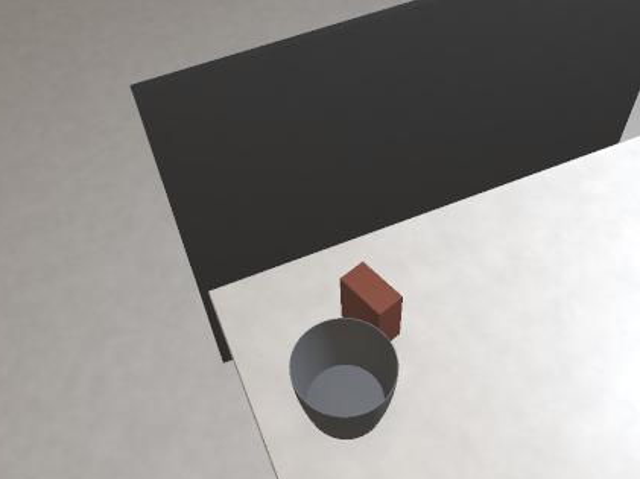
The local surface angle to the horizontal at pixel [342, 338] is 83°.
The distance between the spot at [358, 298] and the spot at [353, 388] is 14.9 centimetres.
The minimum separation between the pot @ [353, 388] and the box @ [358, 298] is 2.7 centimetres.
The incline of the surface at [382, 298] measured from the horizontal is 1°.
